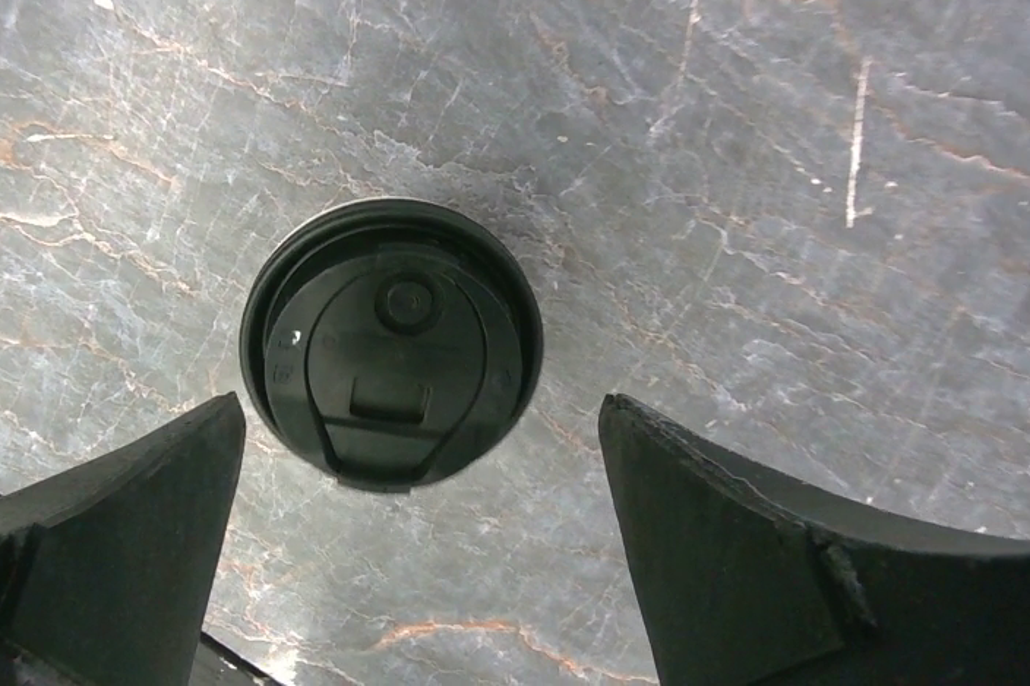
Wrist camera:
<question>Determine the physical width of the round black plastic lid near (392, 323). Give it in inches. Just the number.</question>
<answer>3.2</answer>
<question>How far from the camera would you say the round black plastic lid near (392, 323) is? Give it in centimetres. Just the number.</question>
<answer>17.0</answer>
